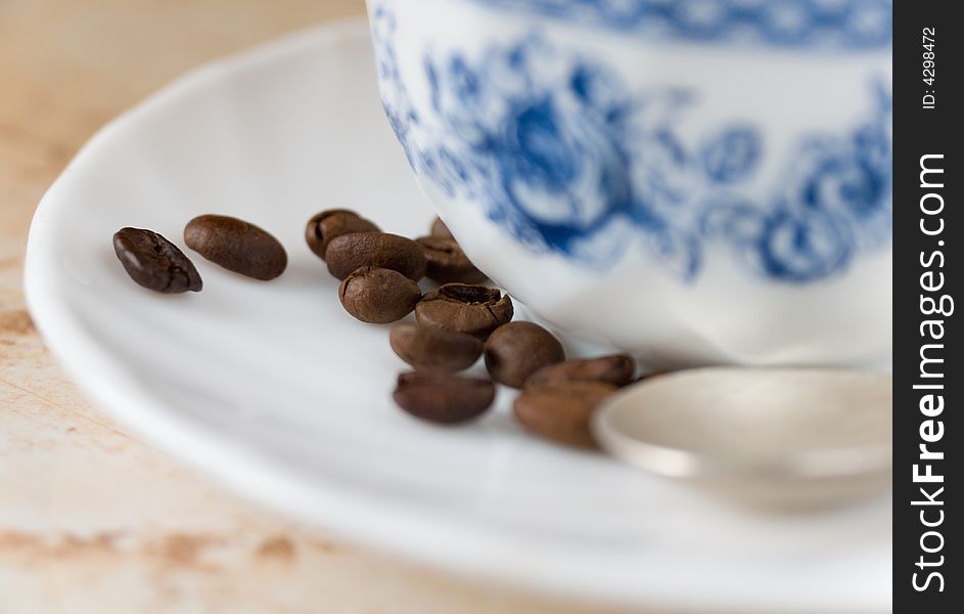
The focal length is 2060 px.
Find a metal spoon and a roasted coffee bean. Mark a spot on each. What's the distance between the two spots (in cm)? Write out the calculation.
Metal spoon: at (759, 433), depth ~ 19.6 cm
Roasted coffee bean: at (587, 370), depth ~ 21.1 cm
Difference in the image plane ~ 1.6 cm
Depth difference = 21.1 - 19.6 = 1.5 cm
Distance = sqrt(difference in the image plane**2 + depth difference**2) = sqrt(1.6**2 + 1.5**2) = 2.2 cm
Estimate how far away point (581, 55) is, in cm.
19.3
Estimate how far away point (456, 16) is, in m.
0.200
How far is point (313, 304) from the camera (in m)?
0.240
